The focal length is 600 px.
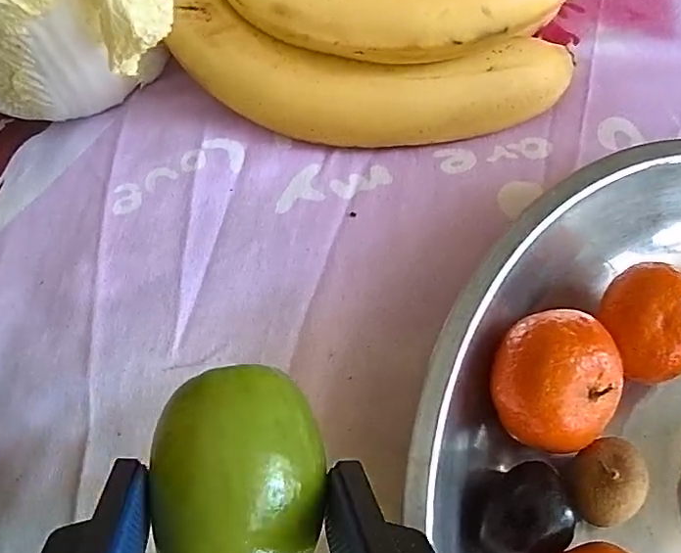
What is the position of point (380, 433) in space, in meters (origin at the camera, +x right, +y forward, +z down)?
(0.013, 0.176, 0.047)

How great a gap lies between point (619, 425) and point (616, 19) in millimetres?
197

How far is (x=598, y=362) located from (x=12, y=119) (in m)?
0.271

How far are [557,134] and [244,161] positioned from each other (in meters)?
0.124

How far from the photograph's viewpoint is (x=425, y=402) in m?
0.153

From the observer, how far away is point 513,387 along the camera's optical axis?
155 millimetres

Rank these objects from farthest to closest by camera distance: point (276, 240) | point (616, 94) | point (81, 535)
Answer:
point (616, 94)
point (276, 240)
point (81, 535)

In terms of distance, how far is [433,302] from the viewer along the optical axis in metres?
0.194

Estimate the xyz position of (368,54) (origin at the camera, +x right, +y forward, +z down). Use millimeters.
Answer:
(12, 201, -77)

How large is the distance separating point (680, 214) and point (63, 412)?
22.7cm

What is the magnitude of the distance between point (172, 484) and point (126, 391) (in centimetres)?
9.6

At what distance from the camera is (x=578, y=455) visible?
0.512 feet

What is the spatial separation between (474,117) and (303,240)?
8.1 cm

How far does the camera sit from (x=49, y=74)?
0.662 feet

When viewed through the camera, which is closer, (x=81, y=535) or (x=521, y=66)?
(x=81, y=535)

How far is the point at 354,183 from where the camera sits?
0.222 m

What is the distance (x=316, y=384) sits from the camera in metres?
0.185

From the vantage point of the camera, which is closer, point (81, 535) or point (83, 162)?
point (81, 535)

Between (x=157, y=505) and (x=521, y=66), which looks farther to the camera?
(x=521, y=66)

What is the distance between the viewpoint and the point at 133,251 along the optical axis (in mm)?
212

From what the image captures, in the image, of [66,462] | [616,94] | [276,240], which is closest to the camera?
[66,462]

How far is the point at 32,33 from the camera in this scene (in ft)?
0.589

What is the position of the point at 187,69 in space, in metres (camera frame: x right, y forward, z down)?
(-0.057, 0.219, -0.082)
